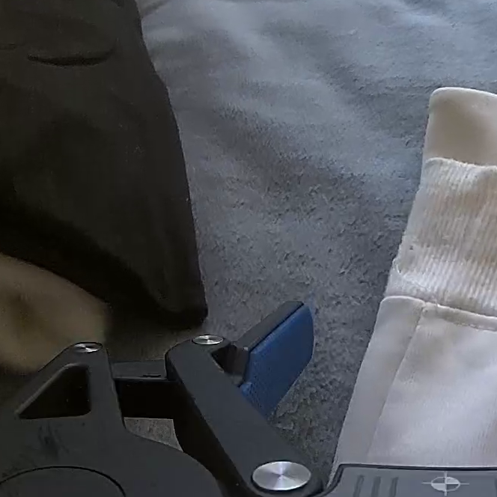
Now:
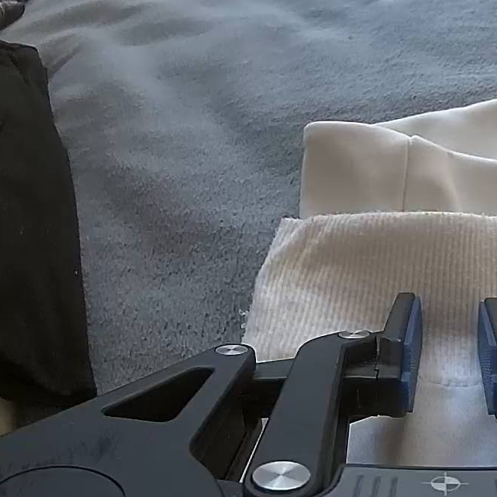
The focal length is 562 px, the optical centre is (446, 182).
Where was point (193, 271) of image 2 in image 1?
[313, 211]
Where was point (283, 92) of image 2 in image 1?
[393, 65]
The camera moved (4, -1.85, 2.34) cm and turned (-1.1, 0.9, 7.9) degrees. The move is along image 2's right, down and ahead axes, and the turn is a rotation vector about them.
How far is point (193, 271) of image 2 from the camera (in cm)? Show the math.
Match in image 1: (313, 211)
Lens distortion: too large to triangulate
Depth ≈ 19.1 cm
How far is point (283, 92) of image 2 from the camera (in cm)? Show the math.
Match in image 1: (393, 65)
Lens distortion: too large to triangulate
Depth ≈ 27.0 cm
